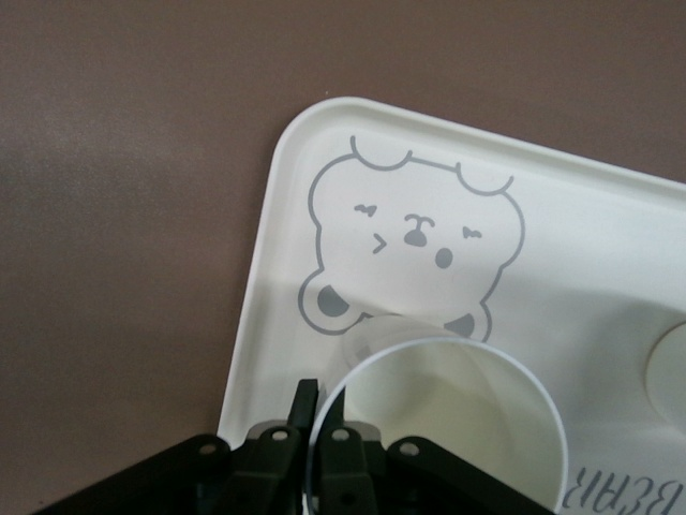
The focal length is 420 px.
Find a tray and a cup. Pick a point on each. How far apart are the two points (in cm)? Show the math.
Tray: pixel (541, 252), depth ≈ 19.9 cm
Cup: pixel (415, 380), depth ≈ 19.9 cm
Gap across the image ≈ 8.7 cm
Depth gap = 19.9 - 19.9 = 0.0 cm
Straight-line distance = sqrt(gap across the image^2 + depth gap^2) = sqrt(8.7^2 + 0.0^2) = 8.7 cm
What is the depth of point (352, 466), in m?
0.100
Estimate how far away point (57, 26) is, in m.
0.172
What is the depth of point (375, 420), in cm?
20.0
